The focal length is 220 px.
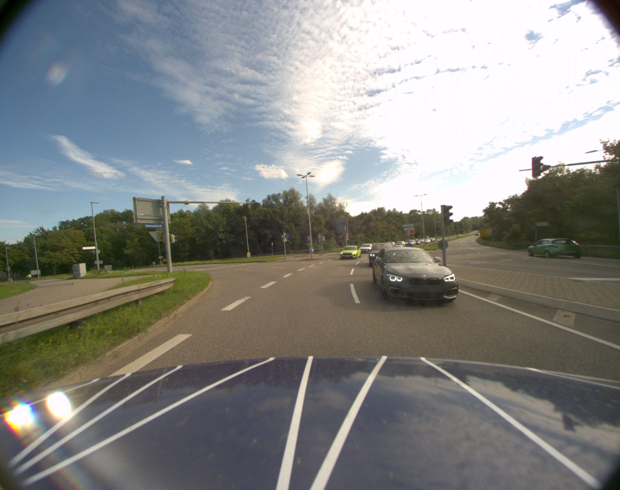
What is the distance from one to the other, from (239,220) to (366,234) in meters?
40.3

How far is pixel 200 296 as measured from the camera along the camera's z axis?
7.23 metres

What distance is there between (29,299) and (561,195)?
45205mm

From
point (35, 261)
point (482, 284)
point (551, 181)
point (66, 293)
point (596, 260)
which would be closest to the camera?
point (482, 284)

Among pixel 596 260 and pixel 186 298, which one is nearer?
pixel 186 298

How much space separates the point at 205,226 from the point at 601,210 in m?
54.9

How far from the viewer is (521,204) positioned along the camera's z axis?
31413 millimetres

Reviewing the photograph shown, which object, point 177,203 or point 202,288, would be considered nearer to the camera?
point 202,288

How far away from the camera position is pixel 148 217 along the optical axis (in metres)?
14.7

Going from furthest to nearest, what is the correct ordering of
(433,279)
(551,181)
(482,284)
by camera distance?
(551,181) → (482,284) → (433,279)

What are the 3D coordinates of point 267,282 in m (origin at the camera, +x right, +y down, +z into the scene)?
(-2.08, 1.67, 10.27)

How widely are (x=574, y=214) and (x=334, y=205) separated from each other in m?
56.9

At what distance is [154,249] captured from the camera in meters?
63.4

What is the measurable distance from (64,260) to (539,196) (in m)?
119

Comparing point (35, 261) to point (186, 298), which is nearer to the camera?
point (186, 298)

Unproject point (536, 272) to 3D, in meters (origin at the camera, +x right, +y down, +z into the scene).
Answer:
(10.58, 1.19, 10.24)

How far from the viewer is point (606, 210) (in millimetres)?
19602

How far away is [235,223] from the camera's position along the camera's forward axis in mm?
46906

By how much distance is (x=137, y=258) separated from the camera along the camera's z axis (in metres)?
56.2

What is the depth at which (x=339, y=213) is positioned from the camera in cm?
7151

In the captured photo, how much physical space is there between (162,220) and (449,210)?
59.2 ft

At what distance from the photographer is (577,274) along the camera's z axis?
372 inches

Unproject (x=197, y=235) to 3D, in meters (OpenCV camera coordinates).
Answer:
(-23.17, -2.34, 44.21)
